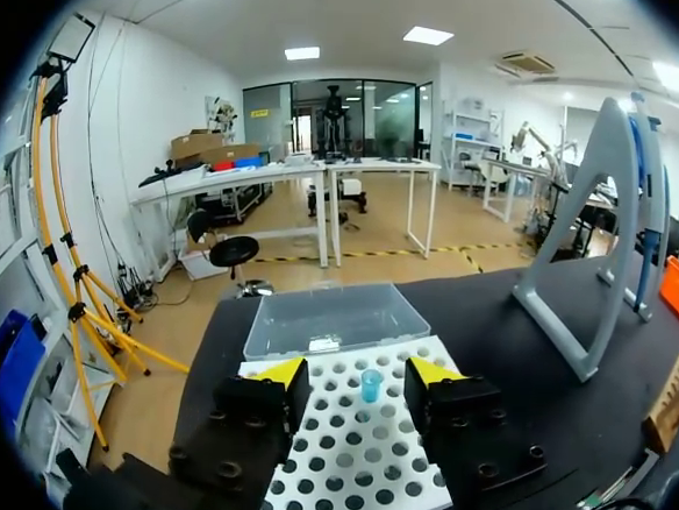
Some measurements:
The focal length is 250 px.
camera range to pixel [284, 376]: 0.090 m
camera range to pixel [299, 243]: 2.258 m
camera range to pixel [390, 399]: 0.110 m
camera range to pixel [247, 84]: 4.322 m
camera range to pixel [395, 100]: 4.789 m
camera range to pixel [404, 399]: 0.109 m
